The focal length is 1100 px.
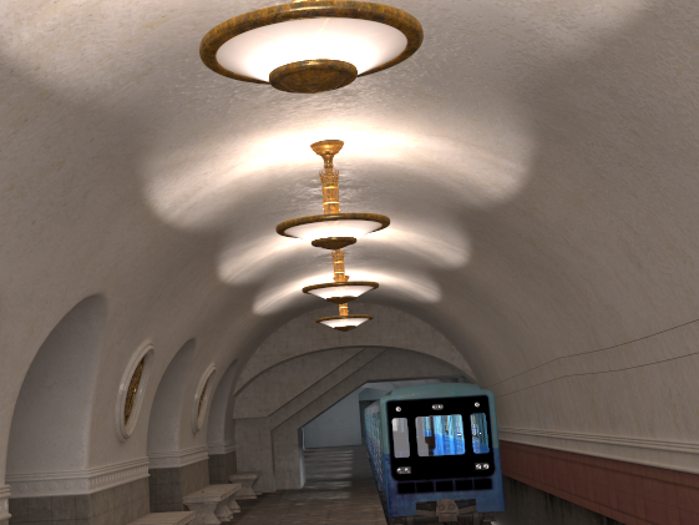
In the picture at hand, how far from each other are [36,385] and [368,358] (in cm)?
1481

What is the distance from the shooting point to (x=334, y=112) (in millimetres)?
8871

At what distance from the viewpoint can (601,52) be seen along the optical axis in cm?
638

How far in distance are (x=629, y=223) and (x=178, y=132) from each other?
3.51 metres

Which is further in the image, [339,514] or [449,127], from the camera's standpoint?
[339,514]

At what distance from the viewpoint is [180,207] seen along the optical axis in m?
10.1

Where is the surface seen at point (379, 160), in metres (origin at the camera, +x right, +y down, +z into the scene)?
(0.28, -0.97, 10.53)

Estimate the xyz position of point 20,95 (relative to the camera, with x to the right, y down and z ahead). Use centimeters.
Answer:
(-179, -91, 588)

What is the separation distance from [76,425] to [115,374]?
0.91 m

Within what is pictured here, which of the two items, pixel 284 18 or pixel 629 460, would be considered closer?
pixel 284 18

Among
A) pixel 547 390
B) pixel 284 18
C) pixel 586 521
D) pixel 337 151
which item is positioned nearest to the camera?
pixel 284 18

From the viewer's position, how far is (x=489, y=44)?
6.92 meters

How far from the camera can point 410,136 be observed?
9.53m

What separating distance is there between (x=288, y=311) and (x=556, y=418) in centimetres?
773

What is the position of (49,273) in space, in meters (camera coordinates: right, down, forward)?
(-2.32, 0.09, 8.39)

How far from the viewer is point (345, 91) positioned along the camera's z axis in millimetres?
8293

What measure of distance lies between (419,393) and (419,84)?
45.0ft

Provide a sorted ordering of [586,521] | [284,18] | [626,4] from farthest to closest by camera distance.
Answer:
[586,521]
[626,4]
[284,18]

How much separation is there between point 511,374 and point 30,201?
12.8 meters

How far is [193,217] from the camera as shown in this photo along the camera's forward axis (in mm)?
10742

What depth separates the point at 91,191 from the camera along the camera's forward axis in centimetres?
797

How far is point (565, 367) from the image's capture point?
46.5 ft

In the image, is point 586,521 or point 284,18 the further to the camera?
point 586,521
